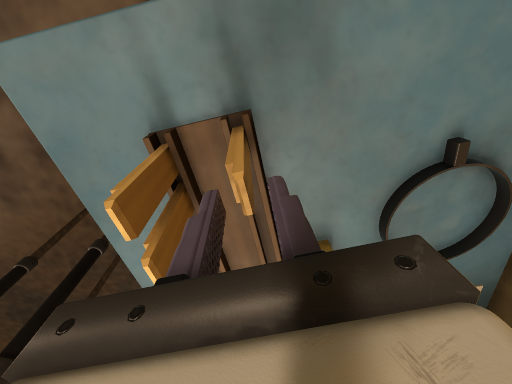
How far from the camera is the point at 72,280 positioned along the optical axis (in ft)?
2.049

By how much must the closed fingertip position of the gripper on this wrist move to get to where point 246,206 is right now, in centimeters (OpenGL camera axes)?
(0.0, -0.7, 0.1)

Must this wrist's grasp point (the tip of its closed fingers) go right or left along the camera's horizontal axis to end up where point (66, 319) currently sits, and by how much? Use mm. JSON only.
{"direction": "left", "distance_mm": 47}

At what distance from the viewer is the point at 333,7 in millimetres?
227

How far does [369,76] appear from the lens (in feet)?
0.848

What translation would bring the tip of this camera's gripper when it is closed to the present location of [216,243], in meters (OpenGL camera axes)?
(-0.014, -0.025, 0.035)

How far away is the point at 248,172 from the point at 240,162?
0.026m

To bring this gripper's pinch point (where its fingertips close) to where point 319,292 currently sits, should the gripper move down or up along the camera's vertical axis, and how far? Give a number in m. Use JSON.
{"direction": "down", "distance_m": 0.022}

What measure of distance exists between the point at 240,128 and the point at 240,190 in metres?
0.134

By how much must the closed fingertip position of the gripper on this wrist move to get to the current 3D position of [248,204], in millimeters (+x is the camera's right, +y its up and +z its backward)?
(2, -6, 1)

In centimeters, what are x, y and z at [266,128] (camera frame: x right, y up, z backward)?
(1.3, 8.0, -28.1)

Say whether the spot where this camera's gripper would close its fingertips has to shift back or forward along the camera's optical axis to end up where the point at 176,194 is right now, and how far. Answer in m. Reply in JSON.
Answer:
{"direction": "forward", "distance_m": 0.119}

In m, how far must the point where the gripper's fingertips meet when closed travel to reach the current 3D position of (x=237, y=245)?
0.228

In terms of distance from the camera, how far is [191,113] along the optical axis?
0.879 ft

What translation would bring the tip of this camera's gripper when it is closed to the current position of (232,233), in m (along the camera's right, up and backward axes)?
(-0.030, -0.063, -0.198)

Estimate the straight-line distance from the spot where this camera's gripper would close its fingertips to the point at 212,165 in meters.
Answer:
0.156

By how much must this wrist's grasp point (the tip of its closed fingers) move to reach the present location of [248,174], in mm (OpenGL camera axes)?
(1, 17, -28)

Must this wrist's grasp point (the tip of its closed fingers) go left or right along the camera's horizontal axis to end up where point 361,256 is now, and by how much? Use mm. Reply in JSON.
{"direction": "right", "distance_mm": 35}

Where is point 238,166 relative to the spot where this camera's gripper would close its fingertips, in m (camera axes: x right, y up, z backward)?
(-0.005, 0.020, -0.002)

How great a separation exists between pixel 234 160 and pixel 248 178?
1.7 centimetres
